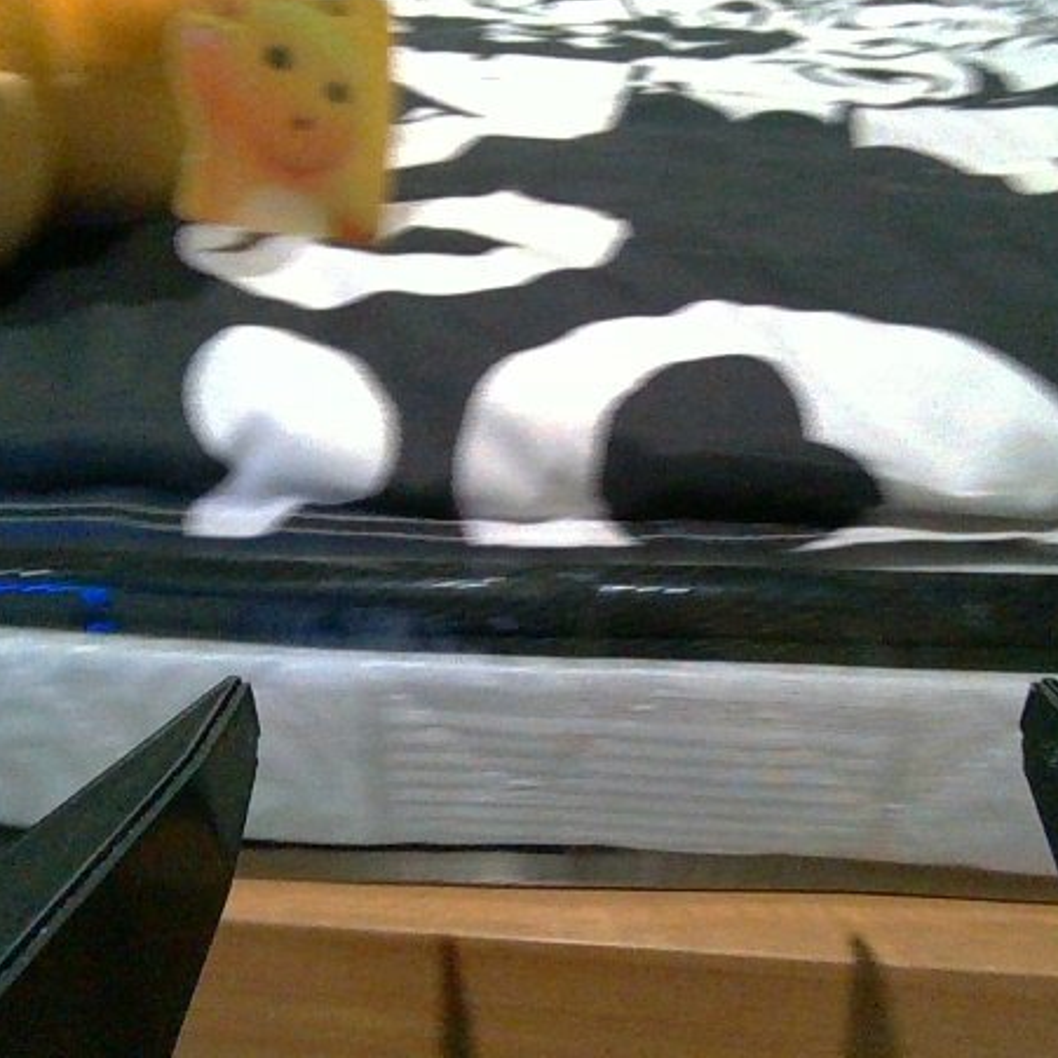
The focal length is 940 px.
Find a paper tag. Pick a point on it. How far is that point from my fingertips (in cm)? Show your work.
Where the fingertips would meet: pixel (629, 715), depth ≈ 10.0 cm
Paper tag: pixel (282, 85), depth ≈ 24.2 cm
Ahead = object depth − fingertip depth = 24.2 − 10.0 = 14.2 cm
Right of the fingertips ≈ -7.9 cm
Down from the fingertips ≈ -13.2 cm
Straight-line distance = √(ahead² + right² + down²) = √(14.2² + (-7.9)² + (-13.2)²) = 20.9 cm
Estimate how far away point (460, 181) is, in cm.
32.2
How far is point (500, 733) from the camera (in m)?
0.195
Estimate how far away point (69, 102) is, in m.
0.234
